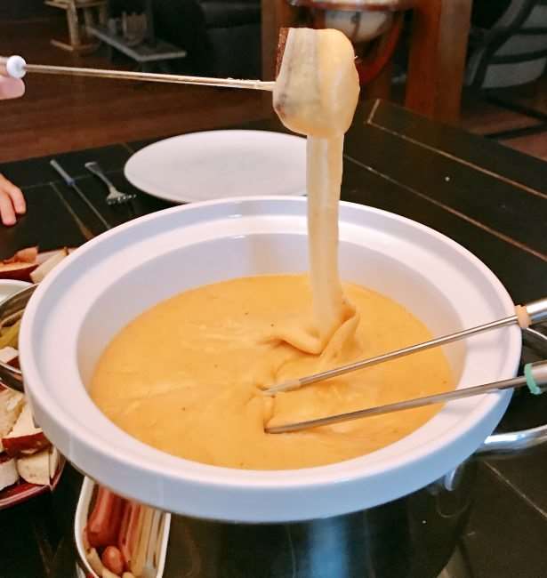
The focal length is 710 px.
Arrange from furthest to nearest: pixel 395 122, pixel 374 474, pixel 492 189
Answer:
pixel 395 122, pixel 492 189, pixel 374 474

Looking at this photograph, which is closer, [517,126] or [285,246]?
[285,246]

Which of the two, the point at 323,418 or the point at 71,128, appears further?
the point at 71,128

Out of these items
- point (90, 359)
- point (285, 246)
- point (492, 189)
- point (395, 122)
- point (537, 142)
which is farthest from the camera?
point (537, 142)

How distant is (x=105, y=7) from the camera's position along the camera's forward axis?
15.8 feet

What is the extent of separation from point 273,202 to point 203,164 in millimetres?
505

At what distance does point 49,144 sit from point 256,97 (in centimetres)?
114

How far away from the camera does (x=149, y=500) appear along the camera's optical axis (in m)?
0.38

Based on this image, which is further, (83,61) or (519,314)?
(83,61)

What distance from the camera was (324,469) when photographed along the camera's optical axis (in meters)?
0.38

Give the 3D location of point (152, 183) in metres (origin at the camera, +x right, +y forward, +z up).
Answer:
(-0.18, 1.07, 0.16)

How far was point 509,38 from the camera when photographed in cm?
298

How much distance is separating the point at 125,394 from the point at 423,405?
24cm

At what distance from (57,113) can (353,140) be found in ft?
8.62

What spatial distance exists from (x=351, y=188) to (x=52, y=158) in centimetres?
54

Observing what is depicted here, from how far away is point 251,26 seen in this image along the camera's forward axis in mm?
3869

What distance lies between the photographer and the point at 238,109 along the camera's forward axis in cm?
358

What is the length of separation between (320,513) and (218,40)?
3756 millimetres

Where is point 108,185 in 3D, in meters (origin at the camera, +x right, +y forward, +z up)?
(-0.26, 1.13, 0.17)

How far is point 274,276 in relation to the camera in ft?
2.29

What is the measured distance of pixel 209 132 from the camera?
128 centimetres

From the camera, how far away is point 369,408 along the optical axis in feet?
1.56

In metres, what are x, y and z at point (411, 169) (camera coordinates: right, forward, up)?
(0.24, 1.21, 0.20)
